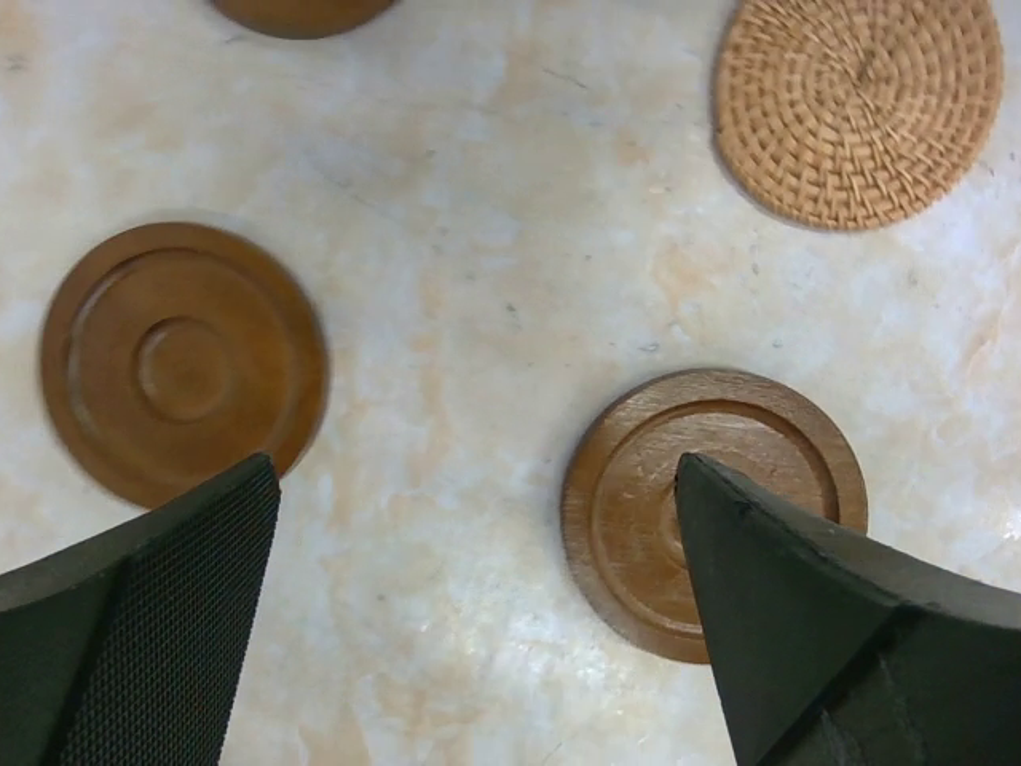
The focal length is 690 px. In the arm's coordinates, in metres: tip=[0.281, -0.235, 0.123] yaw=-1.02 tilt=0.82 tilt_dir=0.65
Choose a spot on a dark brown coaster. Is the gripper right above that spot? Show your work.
Dark brown coaster: pixel (184, 351)
Going straight down, the gripper lands at: (504, 418)
Offset right in the picture ≈ -0.120 m
Offset up in the picture ≈ 0.024 m
Picture right, in the arm's axes = (cos(yaw), sin(yaw)) = (cos(-1.02), sin(-1.02)) = (0.523, -0.852)
Picture up, in the arm's axes = (-sin(yaw), cos(yaw)) = (0.852, 0.523)
Move = offset right × picture right + offset up × picture up = -0.120 × (0.523, -0.852) + 0.024 × (0.852, 0.523) = (-0.042, 0.115) m
New position = tip + move = (0.281, -0.235) + (-0.042, 0.115) = (0.239, -0.120) m
Distance to move = √((-0.042)² + 0.115²) = 0.122 m
Lined up (within 0.02 m)? 0.122 ≥ 0.02, so no
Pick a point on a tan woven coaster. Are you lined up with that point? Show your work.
Tan woven coaster: pixel (860, 80)
Going straight down, the gripper lands at: (504, 418)
Offset right in the picture ≈ 0.123 m
Offset up in the picture ≈ 0.120 m
Picture right, in the arm's axes = (cos(yaw), sin(yaw)) = (cos(-1.02), sin(-1.02)) = (0.523, -0.852)
Picture up, in the arm's axes = (-sin(yaw), cos(yaw)) = (0.852, 0.523)
Move = offset right × picture right + offset up × picture up = 0.123 × (0.523, -0.852) + 0.120 × (0.852, 0.523) = (0.167, -0.042) m
New position = tip + move = (0.281, -0.235) + (0.167, -0.042) = (0.448, -0.277) m
Distance to move = √(0.167² + (-0.042)²) = 0.172 m
Lined up (within 0.02 m)? 0.172 ≥ 0.02, so no
